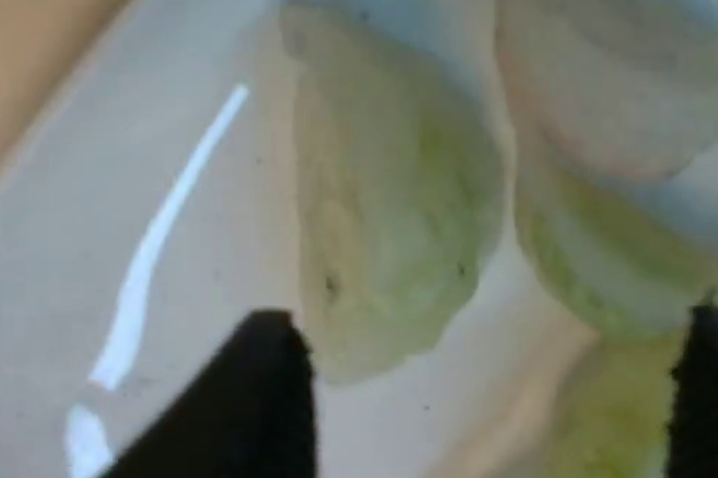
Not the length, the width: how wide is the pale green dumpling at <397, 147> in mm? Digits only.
30
